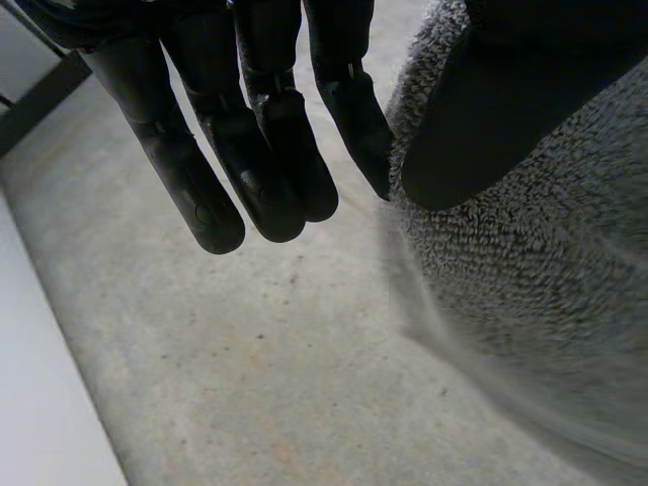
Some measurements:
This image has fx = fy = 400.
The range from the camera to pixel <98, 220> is 88.7 centimeters.
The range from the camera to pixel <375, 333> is 57.4 centimeters.
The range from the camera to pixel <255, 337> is 63.6 centimeters.
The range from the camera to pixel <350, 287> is 61.7 centimeters.
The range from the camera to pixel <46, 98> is 114.2 centimeters.
